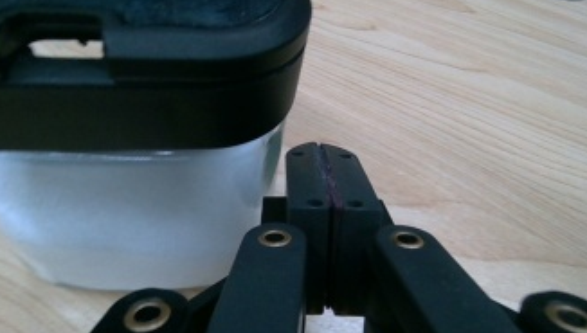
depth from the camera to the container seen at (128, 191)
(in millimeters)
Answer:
79 mm, roughly.
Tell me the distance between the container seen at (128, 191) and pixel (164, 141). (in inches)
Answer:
Straight line: 0.9 in.
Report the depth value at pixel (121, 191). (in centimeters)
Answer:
About 7.9 cm from the camera.
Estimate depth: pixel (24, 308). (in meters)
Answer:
Approximately 0.109 m.
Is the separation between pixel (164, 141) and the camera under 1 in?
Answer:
No.
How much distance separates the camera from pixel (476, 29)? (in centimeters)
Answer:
Somewhere near 23.8 cm.
